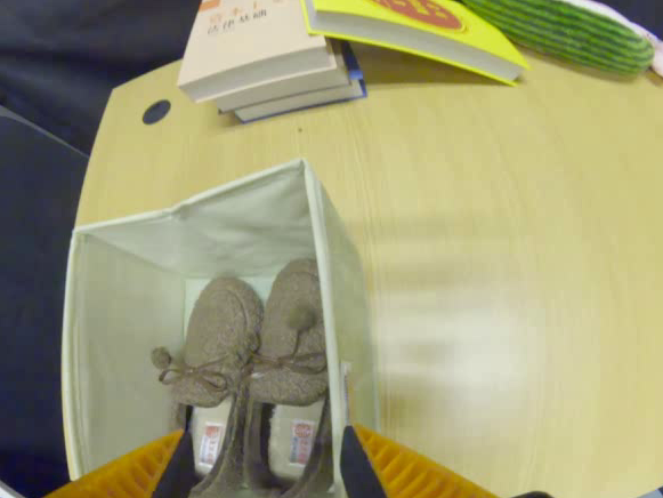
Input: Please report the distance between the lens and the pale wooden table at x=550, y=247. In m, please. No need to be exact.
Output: In this image, the depth of the pale wooden table at x=550, y=247 is roughly 0.32 meters.
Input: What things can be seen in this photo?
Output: There is an open fabric box holding a pair of brown fuzzy shoes, some books, a green striped object and the gripper's fingers on or above a table.
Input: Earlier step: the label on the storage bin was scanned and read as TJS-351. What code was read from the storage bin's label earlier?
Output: TJS-351
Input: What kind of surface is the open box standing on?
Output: A light wooden table
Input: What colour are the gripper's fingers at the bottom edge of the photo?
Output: The gripper's fingers are orange.
